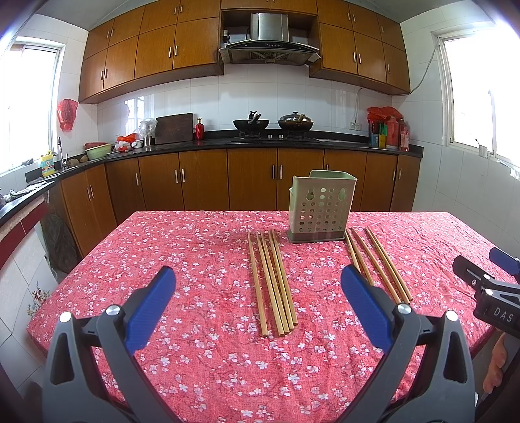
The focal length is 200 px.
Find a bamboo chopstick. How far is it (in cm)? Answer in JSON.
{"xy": [280, 331], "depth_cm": 21.8}
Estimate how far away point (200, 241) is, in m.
0.423
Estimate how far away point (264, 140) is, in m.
1.532
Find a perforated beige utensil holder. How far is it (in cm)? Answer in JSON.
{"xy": [320, 201], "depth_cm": 38.7}
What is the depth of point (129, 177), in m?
1.451
